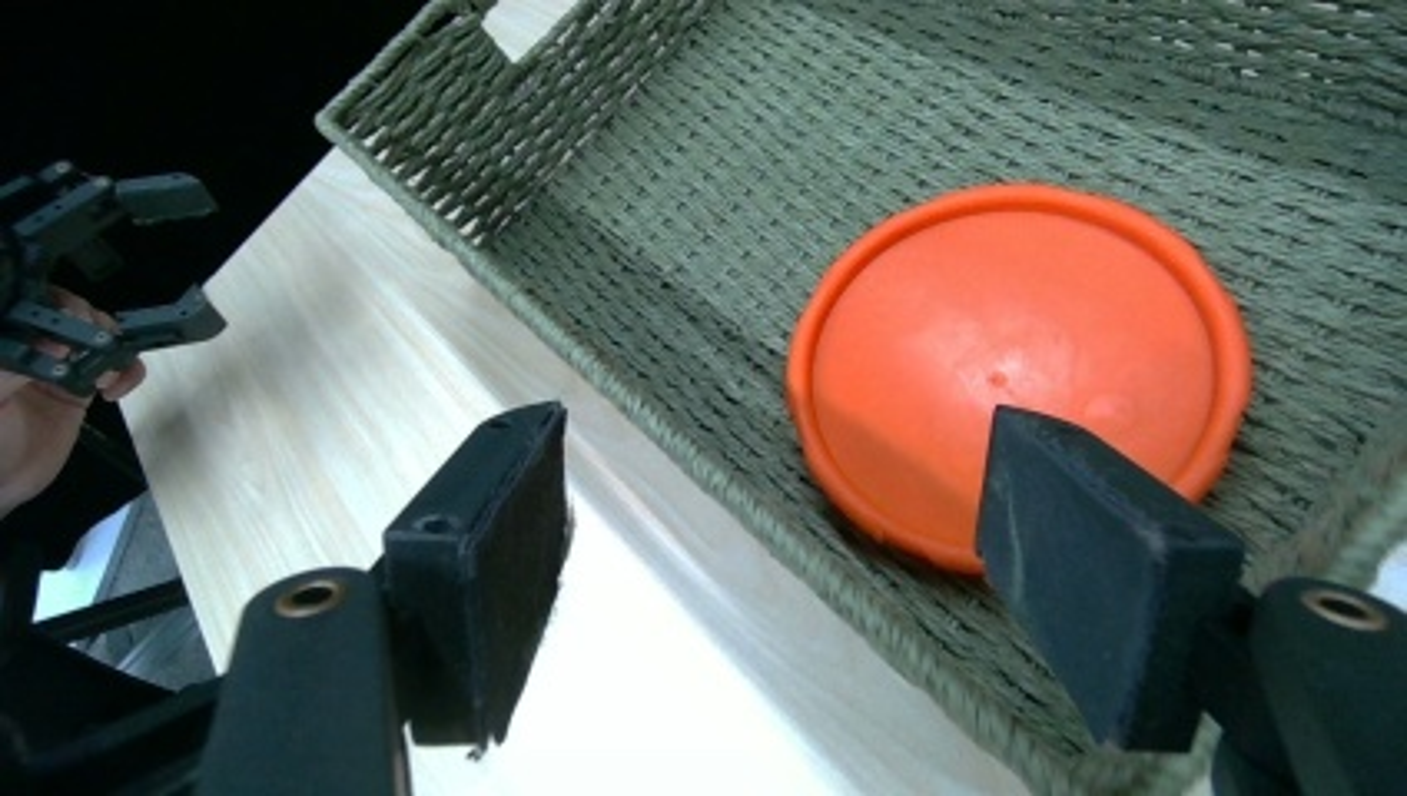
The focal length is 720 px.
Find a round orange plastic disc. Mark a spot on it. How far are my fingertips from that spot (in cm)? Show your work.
Where the fingertips would meet: at (759, 439), depth ≈ 11.2 cm
Round orange plastic disc: at (1017, 296), depth ≈ 26.5 cm
Ahead = object depth − fingertip depth = 26.5 − 11.2 = 15.3 cm
Right of the fingertips ≈ 10.7 cm
Down from the fingertips ≈ -4.4 cm
Total distance = √(ahead² + right² + down²) = √(15.3² + 10.7² + (-4.4)²) = 19.2 cm
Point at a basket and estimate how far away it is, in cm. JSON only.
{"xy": [648, 174], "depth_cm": 39.4}
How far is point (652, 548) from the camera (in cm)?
30.4
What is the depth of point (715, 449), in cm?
30.8
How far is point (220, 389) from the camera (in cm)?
48.6
